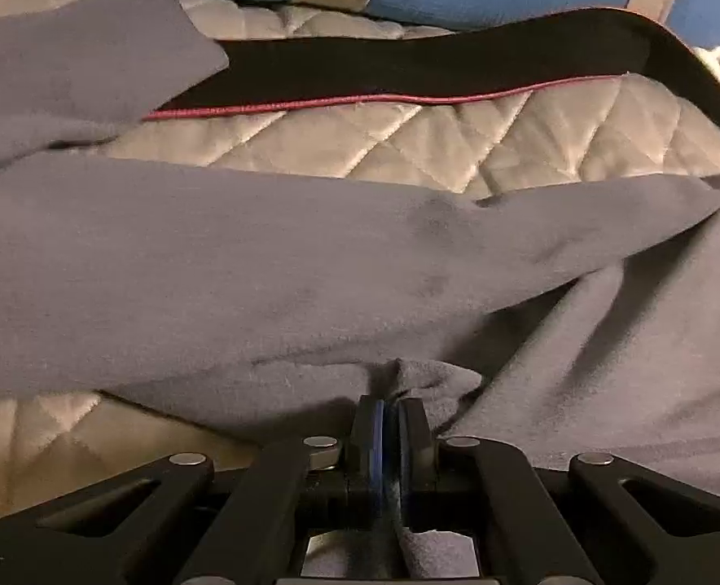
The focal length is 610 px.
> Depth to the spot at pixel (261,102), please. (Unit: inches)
It's 10.0 inches away.
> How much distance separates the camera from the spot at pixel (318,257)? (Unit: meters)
That's 0.182 meters.
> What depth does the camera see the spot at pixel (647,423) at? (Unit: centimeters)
About 18.2 centimeters from the camera.
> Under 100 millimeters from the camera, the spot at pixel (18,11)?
No
